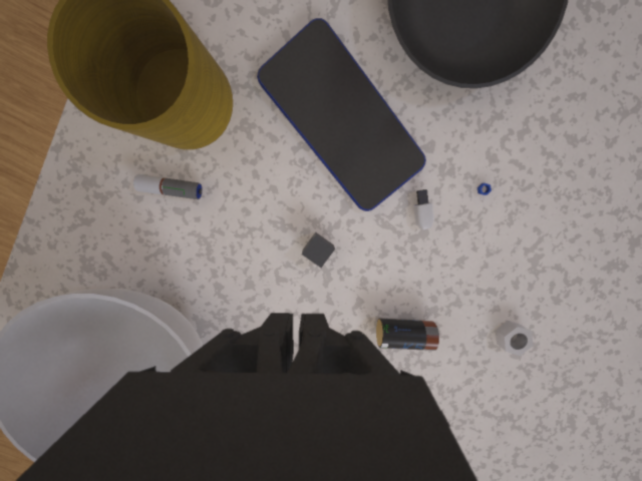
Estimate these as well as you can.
claw tip to the plug located at [423, 210] distance (centimetres) ... 16.5
claw tip to the spot at [214, 279] distance (centimetres) ... 15.7
claw tip to the battery located at [168, 186] distance (centimetres) ... 17.5
